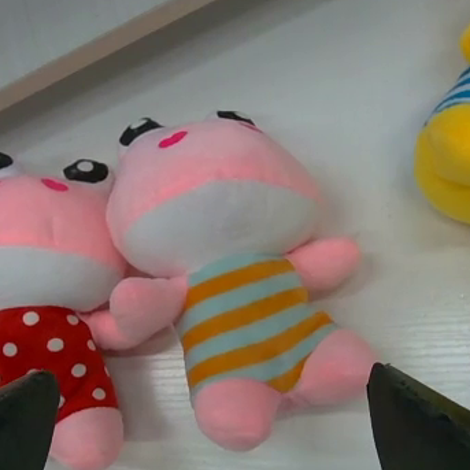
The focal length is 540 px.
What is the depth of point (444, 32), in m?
0.33
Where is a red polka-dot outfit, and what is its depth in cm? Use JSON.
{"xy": [25, 339], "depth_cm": 28.9}
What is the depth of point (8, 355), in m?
0.29
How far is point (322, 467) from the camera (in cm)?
30.3
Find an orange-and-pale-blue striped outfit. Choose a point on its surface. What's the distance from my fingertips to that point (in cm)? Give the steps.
Where the fingertips would meet: at (211, 382), depth ≈ 14.9 cm
Orange-and-pale-blue striped outfit: at (250, 325), depth ≈ 26.2 cm
Forward = object depth − fingertip depth = 26.2 − 14.9 = 11.3 cm
Right of the fingertips ≈ 1.5 cm
Down from the fingertips ≈ -1.3 cm
Total distance = √(forward² + right² + down²) = √(11.3² + 1.5² + (-1.3)²) = 11.5 cm
